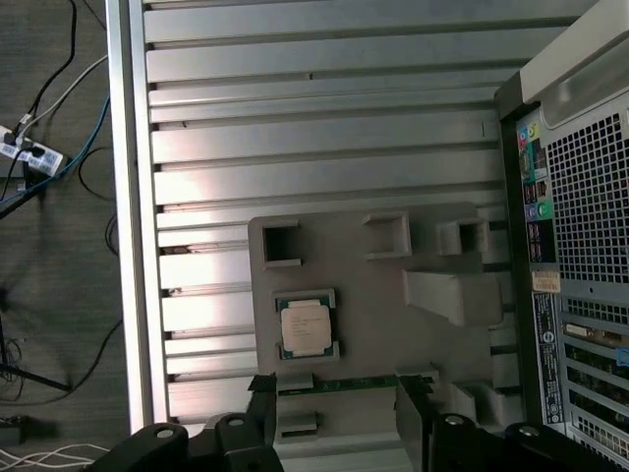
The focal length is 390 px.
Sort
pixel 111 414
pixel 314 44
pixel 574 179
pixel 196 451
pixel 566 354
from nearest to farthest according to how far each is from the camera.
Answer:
pixel 196 451, pixel 574 179, pixel 566 354, pixel 314 44, pixel 111 414

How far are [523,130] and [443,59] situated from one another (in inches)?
4.10

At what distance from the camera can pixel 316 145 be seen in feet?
1.224

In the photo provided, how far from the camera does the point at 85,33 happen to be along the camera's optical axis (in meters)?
1.206

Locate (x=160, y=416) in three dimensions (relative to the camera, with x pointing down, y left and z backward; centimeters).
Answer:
(16.3, 14.3, -35.9)

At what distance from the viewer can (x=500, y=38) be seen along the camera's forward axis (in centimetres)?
38.1

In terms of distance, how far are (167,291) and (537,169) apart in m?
0.354

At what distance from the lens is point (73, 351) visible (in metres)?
1.165

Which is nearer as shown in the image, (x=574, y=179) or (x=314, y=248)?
(x=574, y=179)

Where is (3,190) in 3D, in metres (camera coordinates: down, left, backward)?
(-0.147, 0.907, -1.120)

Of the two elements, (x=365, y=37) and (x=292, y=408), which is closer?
(x=292, y=408)

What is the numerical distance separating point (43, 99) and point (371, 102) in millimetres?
1254

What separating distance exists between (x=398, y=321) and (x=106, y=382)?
3.687ft

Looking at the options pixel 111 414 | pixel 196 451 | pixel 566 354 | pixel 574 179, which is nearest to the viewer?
pixel 196 451

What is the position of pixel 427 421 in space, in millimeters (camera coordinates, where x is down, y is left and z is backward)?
(53, -33, -113)

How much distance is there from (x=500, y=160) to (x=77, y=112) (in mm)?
1275

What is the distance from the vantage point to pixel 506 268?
372 mm

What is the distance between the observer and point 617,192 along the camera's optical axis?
25.3 centimetres

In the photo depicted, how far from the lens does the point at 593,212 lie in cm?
27.3

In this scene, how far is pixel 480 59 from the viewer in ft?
1.245

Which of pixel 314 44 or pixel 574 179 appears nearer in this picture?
pixel 574 179

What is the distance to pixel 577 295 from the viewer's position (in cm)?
29.5

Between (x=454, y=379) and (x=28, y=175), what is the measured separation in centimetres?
129.3
